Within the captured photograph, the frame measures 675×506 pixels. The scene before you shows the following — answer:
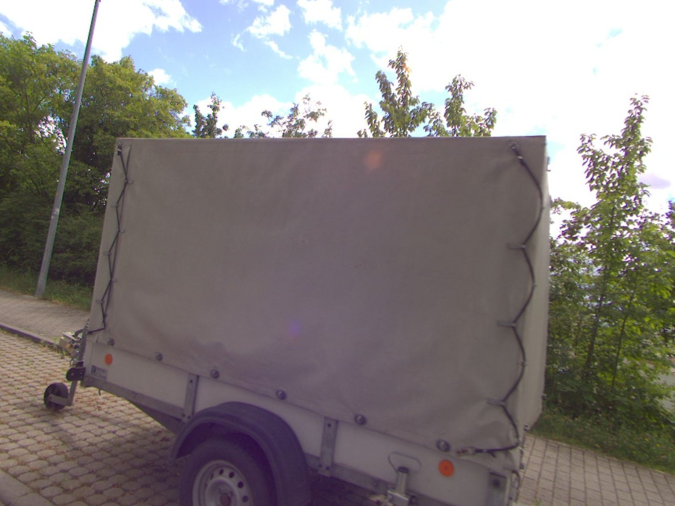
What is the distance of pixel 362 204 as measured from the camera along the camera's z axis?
2142mm

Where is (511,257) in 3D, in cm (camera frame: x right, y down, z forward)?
(69, 2, 187)

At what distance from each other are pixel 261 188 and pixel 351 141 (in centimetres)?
54

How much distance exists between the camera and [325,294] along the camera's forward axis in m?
2.16

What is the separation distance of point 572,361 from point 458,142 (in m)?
4.49

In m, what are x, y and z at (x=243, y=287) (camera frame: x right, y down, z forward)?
(-0.50, 0.17, 2.40)

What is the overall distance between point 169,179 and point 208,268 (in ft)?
2.02

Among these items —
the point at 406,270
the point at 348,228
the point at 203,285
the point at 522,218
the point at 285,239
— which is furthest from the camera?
the point at 203,285

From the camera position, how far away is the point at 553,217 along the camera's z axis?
6.39 ft

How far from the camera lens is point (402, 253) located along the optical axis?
2036 millimetres

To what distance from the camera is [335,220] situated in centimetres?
220

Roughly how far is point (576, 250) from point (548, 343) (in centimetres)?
492

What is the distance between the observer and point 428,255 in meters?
2.00

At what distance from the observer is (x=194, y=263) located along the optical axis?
255 centimetres

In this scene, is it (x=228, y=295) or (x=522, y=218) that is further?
(x=228, y=295)

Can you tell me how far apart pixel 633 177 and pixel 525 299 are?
6.21 metres

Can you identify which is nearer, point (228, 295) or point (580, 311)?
point (228, 295)

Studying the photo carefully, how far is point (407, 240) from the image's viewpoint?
2.04 meters

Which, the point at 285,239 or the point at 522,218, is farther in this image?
the point at 285,239

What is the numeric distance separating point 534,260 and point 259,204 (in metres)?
1.34

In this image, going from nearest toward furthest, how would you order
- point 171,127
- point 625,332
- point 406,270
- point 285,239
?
point 406,270
point 285,239
point 625,332
point 171,127

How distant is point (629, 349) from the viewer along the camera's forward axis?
7.14m

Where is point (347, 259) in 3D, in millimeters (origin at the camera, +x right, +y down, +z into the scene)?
(42, 29, 2136)
